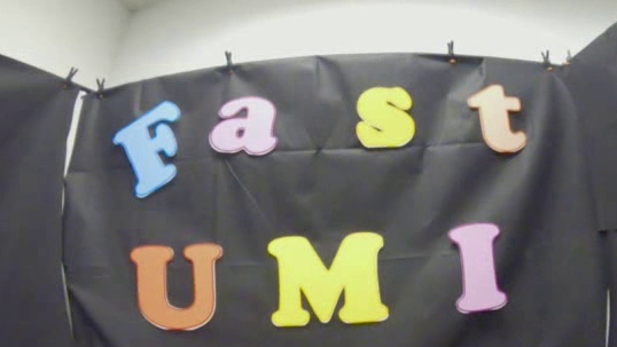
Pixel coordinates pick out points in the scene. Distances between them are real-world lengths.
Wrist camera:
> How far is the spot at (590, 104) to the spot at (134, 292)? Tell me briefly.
approx 179.0 centimeters
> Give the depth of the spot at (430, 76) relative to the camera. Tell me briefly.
128.6 centimeters, roughly.
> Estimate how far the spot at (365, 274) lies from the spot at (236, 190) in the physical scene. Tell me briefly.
Somewhere around 50.4 centimeters.
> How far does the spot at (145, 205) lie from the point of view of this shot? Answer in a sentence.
It's roughly 113.9 centimeters from the lens.
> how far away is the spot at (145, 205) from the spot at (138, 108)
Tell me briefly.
Estimated: 41.4 centimeters.
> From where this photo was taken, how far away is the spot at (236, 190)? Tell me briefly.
Estimated at 116.7 centimeters.
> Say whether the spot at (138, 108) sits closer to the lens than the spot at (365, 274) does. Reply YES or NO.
NO.
